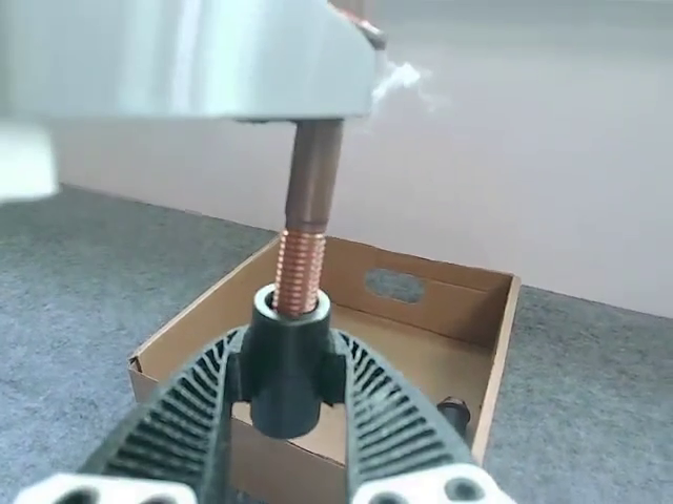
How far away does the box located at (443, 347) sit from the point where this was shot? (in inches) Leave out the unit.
14.2
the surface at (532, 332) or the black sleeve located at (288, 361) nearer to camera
black sleeve located at (288, 361)
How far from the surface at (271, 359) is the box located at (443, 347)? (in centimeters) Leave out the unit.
27.1
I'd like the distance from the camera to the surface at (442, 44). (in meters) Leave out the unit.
0.384
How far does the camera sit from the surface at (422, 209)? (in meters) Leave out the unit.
0.458
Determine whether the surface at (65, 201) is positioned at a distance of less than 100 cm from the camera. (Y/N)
Y.
